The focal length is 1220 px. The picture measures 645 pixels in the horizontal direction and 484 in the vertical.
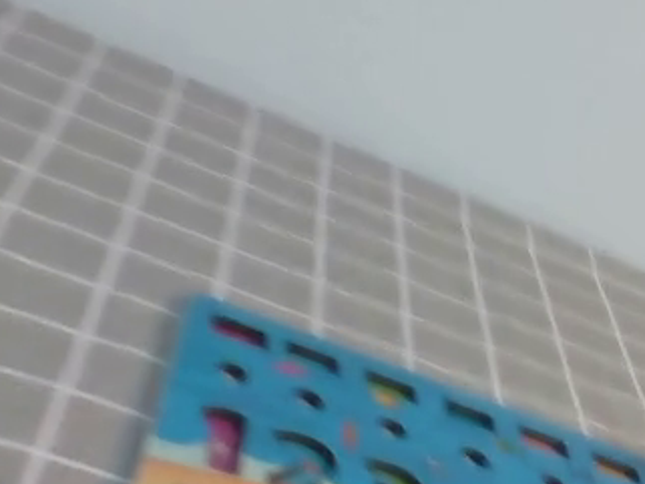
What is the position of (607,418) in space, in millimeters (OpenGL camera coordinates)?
(135, -84, -566)

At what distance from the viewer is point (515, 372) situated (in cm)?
56.9

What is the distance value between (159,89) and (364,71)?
4.58 inches

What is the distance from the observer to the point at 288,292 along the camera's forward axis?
552 mm

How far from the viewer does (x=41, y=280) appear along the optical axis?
486 mm

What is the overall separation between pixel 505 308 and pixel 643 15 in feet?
0.651

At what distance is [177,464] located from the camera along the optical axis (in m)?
0.413

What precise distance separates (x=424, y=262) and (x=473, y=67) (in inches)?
5.50

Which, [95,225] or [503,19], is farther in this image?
[503,19]

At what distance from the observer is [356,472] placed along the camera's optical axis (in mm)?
443

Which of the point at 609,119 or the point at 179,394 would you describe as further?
the point at 609,119

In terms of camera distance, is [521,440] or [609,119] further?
[609,119]

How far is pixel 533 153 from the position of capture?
29.08 inches

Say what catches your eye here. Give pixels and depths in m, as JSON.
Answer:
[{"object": "board", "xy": [209, 344], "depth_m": 0.481}]

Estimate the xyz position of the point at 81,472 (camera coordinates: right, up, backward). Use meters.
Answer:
(-0.077, -0.074, -0.400)

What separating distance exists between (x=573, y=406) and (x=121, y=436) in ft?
0.764

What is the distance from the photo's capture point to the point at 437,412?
0.498 metres

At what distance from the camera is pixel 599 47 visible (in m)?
0.705
